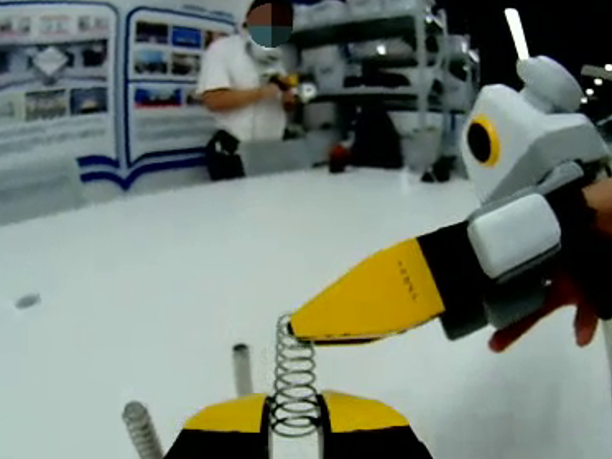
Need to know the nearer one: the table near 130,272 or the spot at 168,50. the table near 130,272
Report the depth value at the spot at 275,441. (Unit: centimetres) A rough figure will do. 20 cm
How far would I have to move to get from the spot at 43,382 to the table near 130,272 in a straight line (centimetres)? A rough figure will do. 26 cm
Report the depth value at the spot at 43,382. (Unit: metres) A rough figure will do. 0.22 m
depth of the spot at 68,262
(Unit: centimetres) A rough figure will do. 48 cm
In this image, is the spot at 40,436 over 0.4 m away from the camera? no
